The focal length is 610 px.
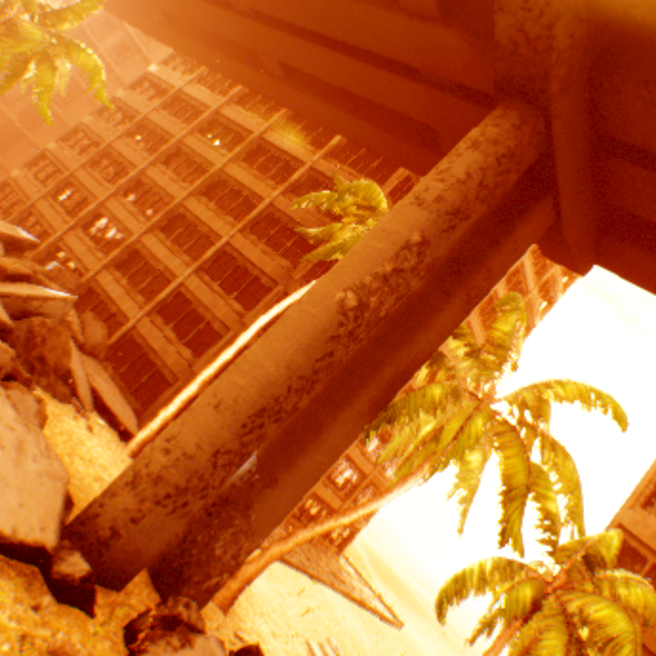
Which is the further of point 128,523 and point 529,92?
point 529,92

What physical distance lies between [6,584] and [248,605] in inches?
433

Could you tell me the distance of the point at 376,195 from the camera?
68.4ft

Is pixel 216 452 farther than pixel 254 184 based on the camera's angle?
No

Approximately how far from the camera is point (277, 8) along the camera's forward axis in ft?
74.8

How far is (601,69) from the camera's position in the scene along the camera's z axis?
13.3 meters

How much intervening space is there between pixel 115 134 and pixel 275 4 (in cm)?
2187

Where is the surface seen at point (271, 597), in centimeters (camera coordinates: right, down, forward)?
(-188, 929, 2349)

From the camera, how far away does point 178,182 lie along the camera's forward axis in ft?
117

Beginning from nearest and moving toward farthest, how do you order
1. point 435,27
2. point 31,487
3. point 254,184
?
point 31,487, point 435,27, point 254,184

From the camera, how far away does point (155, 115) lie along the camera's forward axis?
4012 centimetres

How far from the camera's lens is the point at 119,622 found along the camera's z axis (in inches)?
435

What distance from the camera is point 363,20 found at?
62.0 ft

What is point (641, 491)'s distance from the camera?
26.1 m

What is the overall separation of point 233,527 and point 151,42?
171ft

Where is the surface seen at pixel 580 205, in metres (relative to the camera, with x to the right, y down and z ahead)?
(7.32, -3.59, 16.85)

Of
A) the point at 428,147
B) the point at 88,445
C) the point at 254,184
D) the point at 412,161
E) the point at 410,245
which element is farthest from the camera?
the point at 254,184

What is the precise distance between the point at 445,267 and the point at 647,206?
5814 millimetres

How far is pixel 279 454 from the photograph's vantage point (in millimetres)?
14857

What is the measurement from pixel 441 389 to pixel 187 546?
22.5 feet

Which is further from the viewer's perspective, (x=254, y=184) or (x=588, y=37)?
(x=254, y=184)

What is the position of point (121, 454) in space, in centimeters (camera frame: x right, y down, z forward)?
(-631, 372, 2016)

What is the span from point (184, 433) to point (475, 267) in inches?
319
